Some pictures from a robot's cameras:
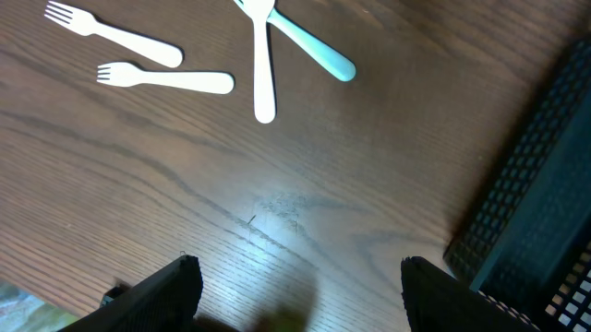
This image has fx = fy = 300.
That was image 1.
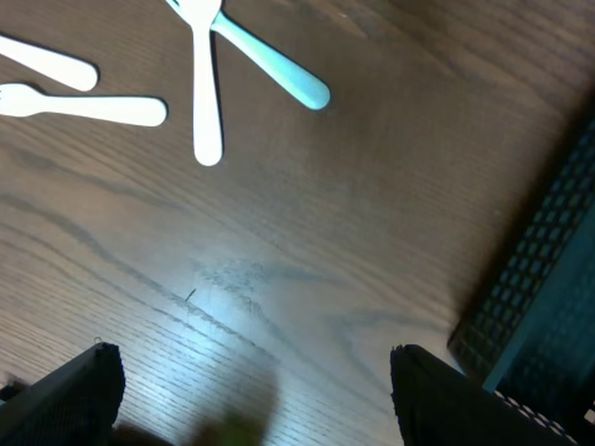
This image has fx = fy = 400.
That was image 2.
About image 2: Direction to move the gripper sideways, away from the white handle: right.
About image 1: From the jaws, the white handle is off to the left as seen in the photo.
